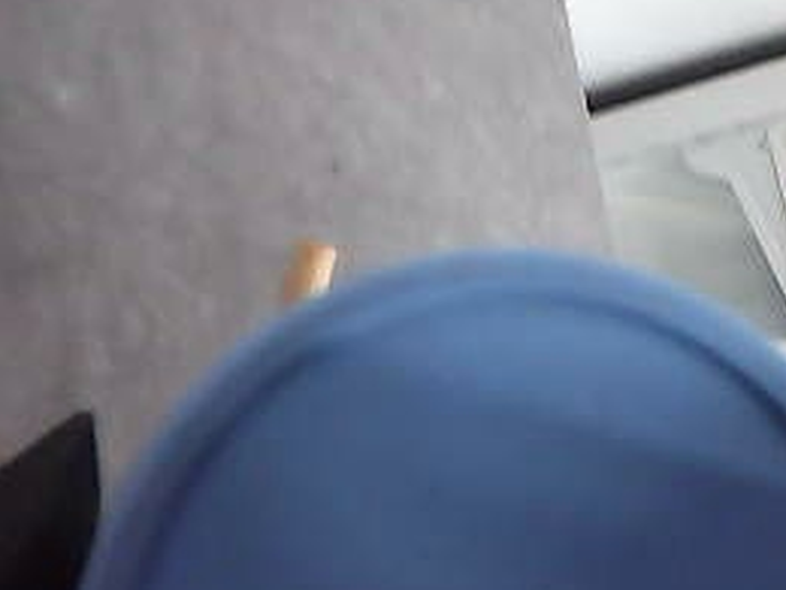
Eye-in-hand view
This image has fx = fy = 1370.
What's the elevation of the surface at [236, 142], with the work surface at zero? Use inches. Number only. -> 0.0
